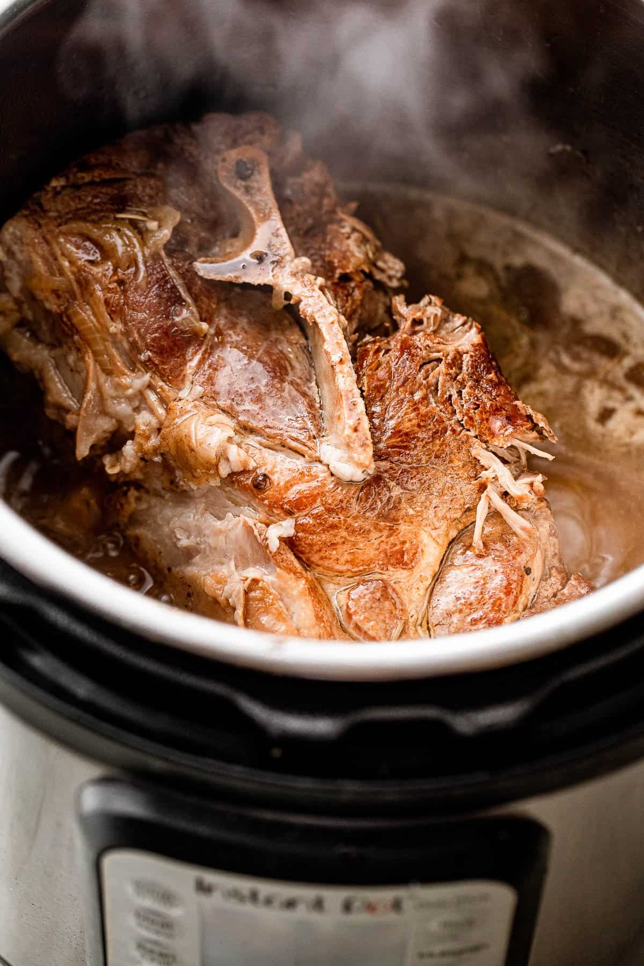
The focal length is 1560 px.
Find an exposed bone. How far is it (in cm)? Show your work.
Location: (300, 292)
Edge pixels: (228, 153), (367, 474)
Apparent size = sqrt((367 - 228)**2 + (474 - 153)**2) = 350 px
Physical size ~ 13.2 cm
Distance = focal length * physical size / apparent size = 1560 * 13.2 / 350 = 58.8 cm
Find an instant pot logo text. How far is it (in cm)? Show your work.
Location: (298, 898)
Edge pixels: (194, 888), (403, 908)
Apparent size = sqrt((403 - 194)**2 + (908 - 888)**2) = 210 px
Physical size ~ 5.9 cm
Distance = focal length * physical size / apparent size = 1560 * 5.9 / 210 = 43.8 cm
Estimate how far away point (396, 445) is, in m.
0.557
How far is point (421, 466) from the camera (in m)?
0.554
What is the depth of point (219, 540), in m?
0.544
